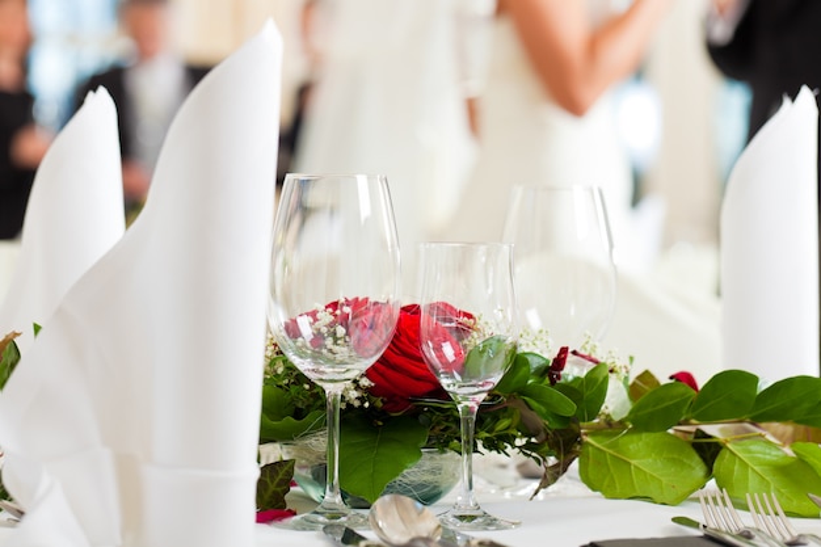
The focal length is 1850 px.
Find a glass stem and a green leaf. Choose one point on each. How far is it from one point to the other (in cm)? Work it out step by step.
Glass stem: at (333, 455), depth: about 122.6 cm
Green leaf: at (641, 466), depth: about 132.5 cm
Gap across the image: about 21.7 cm
Depth gap = 132.5 - 122.6 = 9.9 cm
Straight-line distance = sqrt(gap across the image^2 + depth gap^2) = sqrt(21.7^2 + 9.9^2) = 23.9 cm
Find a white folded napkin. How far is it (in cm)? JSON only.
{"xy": [773, 248], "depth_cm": 151.2}
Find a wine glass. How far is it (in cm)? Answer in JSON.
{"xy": [333, 297], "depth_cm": 119.2}
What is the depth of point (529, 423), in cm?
130.1
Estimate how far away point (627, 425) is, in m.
1.348
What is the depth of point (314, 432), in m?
1.295
